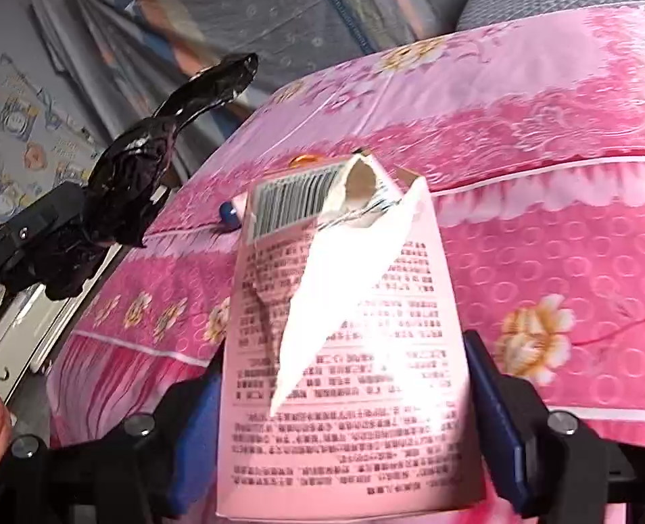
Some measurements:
1. Is the separation between the point at 606,210 and the camera under 4.1 inches?
no
2. So how far is the point at 401,382 from the point at 606,210, in inches?
8.1 inches
3. Determine whether the point at 348,330 is positioned farther from the camera than the point at 286,11.
no
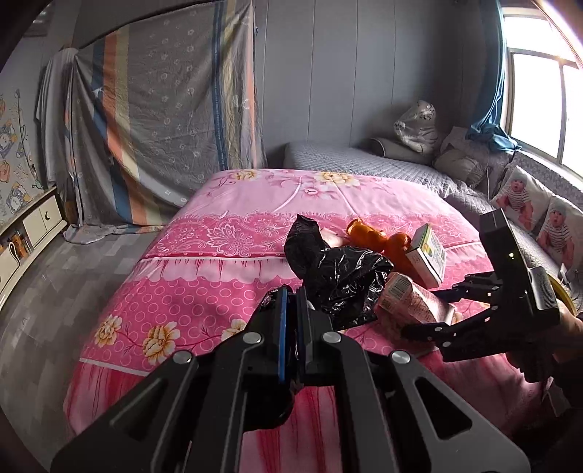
4. Is the separation between the point at 124,242 and the camera under 23 inches?
no
5. So how far is the point at 439,135 from the point at 332,145, in inches?
44.1 inches
6. Determine whether the point at 332,145 is positioned farther from the camera than the point at 254,126.
yes
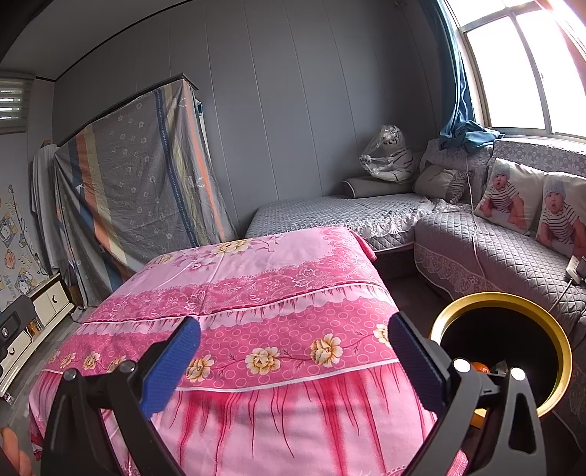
7. Is the separation between the point at 437,92 and the camera under 130 inches?
yes
8. So how far is the point at 367,198 from the point at 310,105, in inches?
38.7 inches
9. Determine whether the point at 405,307 is positioned farther from the camera than the point at 320,311.
yes
